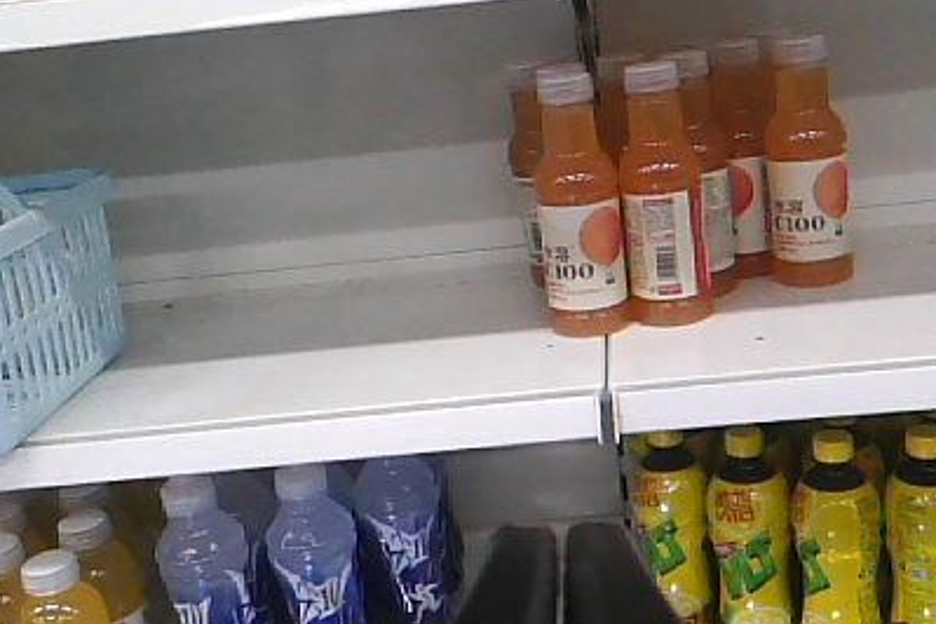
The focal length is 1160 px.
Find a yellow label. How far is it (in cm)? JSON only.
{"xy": [747, 510], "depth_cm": 90.1}
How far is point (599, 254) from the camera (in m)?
0.867
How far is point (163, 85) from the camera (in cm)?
108.2
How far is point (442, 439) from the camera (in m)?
0.793
